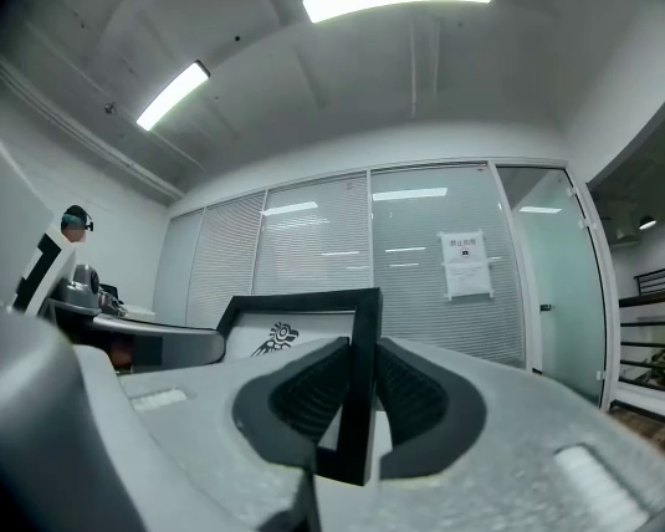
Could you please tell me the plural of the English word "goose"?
Geese
Estimate the camera's range to the spot at (x=439, y=159).
Approx. 1.33 m.
camera distance: the spot at (x=351, y=88) less than the emblem at (x=280, y=337)? Yes or no?
No.
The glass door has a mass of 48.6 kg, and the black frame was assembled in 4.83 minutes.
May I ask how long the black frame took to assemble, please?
4.83 minutes
Could you work out the distance between the spot at (x=487, y=317) and the emblem at (x=280, y=337)?
Approx. 1.45 m.
Find the distance between the spot at (x=344, y=167) and the camera.
Approx. 1.67 m.
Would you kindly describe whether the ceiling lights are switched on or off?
They are on
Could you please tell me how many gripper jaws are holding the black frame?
Two jaws
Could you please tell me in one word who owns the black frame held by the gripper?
Unknown
